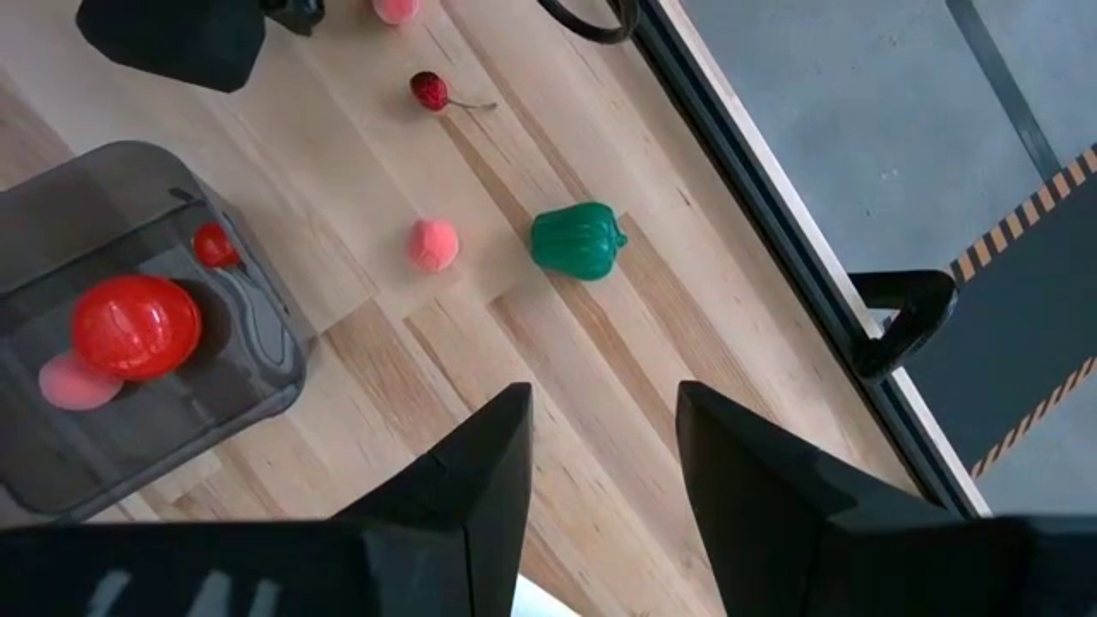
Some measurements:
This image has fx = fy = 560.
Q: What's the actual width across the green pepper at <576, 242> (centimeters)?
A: 5.7 cm
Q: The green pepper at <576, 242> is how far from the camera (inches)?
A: 12.9 in
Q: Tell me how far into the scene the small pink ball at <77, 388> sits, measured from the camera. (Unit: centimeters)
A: 28.2 cm
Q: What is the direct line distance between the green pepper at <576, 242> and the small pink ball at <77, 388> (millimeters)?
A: 274 mm
